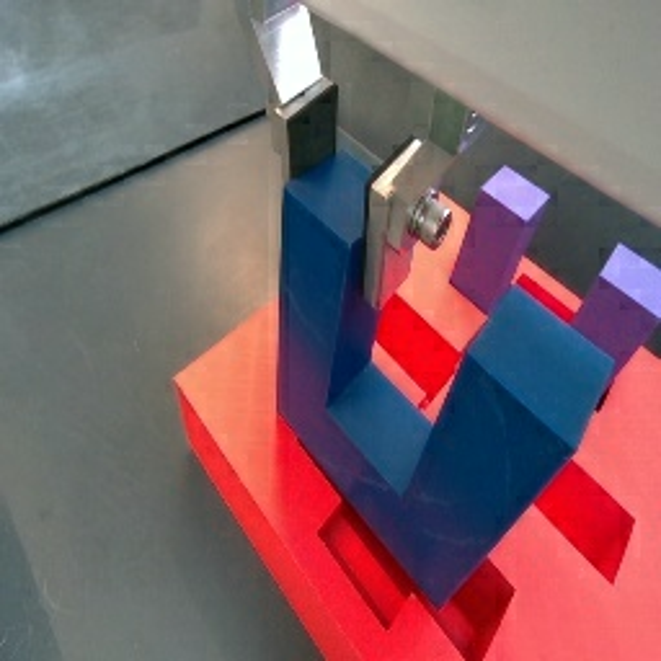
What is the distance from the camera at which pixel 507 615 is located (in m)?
0.166

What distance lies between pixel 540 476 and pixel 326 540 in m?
0.105

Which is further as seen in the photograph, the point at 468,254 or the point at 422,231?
the point at 468,254

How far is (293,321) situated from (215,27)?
0.375 m

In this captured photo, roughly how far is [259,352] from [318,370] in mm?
73

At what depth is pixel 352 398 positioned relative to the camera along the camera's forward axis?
0.557 ft

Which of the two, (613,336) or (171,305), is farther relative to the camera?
(171,305)

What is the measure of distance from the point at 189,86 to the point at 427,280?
0.297m

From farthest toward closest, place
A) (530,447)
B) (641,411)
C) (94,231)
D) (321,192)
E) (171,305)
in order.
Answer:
1. (94,231)
2. (171,305)
3. (641,411)
4. (321,192)
5. (530,447)

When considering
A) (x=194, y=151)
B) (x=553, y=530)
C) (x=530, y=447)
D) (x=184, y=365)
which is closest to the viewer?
(x=530, y=447)

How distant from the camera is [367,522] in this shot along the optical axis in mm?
176

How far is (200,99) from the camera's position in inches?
16.25

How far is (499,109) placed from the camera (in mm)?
70

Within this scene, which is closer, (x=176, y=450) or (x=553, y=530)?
(x=553, y=530)

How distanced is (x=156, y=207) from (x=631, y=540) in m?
0.373

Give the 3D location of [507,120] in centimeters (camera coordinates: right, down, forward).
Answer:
(3.2, -2.8, 7.0)

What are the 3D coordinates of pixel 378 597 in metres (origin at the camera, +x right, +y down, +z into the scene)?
(0.024, 0.087, 0.172)

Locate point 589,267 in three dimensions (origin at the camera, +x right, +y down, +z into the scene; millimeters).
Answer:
(220, -39, 329)

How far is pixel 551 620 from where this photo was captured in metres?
0.167

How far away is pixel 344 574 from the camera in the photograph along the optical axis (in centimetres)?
16.8

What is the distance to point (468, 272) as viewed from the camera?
0.835ft

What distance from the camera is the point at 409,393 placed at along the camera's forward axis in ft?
0.718

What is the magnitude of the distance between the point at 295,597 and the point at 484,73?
7.28 inches
